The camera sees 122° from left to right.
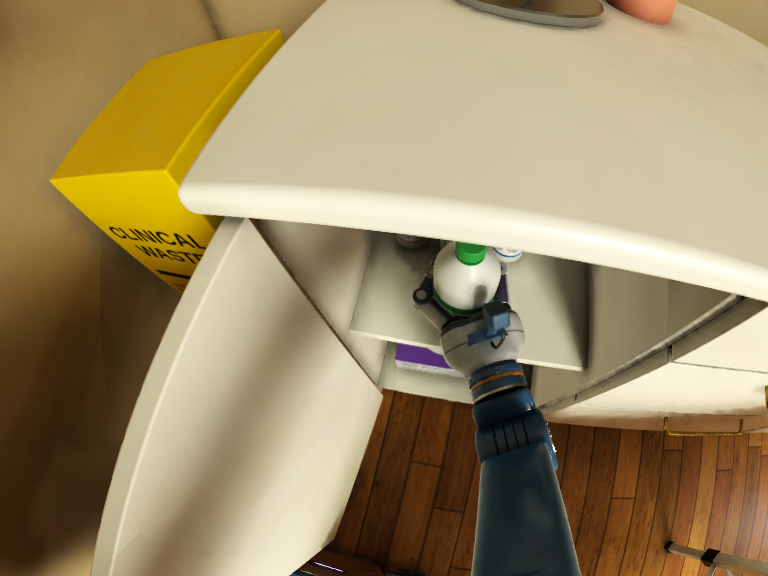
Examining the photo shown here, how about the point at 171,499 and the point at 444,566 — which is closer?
the point at 171,499

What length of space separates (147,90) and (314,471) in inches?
21.60

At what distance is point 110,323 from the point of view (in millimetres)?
512

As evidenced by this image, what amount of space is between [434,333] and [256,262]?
0.321 metres

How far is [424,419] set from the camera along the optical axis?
82.8 cm

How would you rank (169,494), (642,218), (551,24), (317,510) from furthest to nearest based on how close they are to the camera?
(317,510)
(551,24)
(169,494)
(642,218)

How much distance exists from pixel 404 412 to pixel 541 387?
0.338 m

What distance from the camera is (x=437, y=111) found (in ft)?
0.570

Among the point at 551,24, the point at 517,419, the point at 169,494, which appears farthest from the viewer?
the point at 517,419

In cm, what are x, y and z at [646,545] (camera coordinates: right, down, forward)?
(67.4, 66.1, 58.5)

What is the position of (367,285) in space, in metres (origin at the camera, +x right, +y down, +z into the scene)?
(-0.024, -0.004, 0.534)

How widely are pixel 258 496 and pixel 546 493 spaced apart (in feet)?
0.794

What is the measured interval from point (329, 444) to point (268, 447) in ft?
0.635

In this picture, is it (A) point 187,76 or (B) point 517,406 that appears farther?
(A) point 187,76

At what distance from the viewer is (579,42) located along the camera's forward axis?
203mm

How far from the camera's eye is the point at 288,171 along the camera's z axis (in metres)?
0.166

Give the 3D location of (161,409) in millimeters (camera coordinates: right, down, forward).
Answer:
(-114, 62, 154)

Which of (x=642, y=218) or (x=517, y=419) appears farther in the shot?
(x=517, y=419)

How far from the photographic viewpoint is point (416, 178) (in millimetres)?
154

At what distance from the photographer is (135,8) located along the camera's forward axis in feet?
1.254

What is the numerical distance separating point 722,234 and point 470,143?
14.0cm

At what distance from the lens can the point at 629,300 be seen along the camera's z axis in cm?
34.5

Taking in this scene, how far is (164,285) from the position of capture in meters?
0.643
